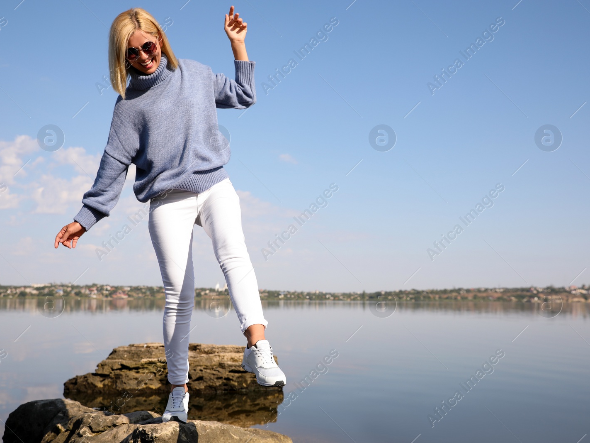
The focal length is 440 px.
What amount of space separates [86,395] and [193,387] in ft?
7.04

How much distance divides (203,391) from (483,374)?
757 cm

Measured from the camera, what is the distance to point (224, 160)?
9.37 feet

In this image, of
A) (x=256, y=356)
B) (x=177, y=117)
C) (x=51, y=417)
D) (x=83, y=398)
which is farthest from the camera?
(x=83, y=398)

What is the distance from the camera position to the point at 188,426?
132 inches

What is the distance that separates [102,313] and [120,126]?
140 ft

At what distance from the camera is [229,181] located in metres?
2.85

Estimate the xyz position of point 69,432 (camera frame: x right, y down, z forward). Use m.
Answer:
(-2.17, 2.03, 4.26)

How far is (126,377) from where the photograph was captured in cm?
883

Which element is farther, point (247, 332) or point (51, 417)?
point (51, 417)

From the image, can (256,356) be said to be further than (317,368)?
No

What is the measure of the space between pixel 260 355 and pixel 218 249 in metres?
0.67

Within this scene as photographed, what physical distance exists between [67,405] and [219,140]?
4.04 meters

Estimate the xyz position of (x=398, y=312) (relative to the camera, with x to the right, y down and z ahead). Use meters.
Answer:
(11.13, 9.79, 47.32)

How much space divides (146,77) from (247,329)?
168cm

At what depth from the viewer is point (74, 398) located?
29.1 ft

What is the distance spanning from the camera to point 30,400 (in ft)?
29.6

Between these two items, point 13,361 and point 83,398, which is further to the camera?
point 13,361

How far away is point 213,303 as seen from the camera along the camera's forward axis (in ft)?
16.3

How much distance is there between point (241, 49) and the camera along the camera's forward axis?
296 cm

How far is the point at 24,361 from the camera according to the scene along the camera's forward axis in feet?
44.4

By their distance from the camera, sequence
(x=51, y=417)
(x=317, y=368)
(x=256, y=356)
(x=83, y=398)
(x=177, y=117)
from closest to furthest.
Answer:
(x=256, y=356), (x=177, y=117), (x=51, y=417), (x=83, y=398), (x=317, y=368)

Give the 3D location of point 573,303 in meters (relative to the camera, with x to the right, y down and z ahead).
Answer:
(43.77, 12.92, 68.78)
